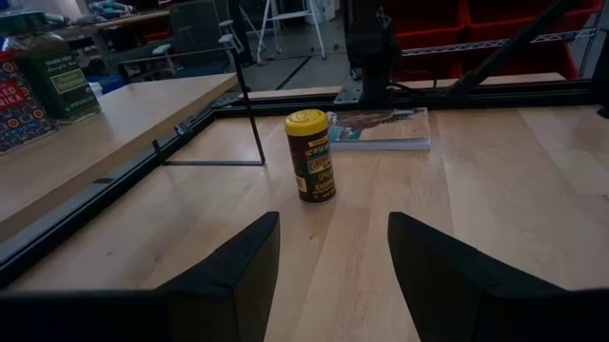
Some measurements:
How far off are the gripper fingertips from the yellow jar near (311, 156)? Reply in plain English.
Straight-line range from the fingertips to the yellow jar near (311, 156): 10 inches.
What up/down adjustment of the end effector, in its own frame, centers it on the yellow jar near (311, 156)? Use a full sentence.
The up/down move of the end effector in its own frame that lines it up with the yellow jar near (311, 156) is 2 inches down.
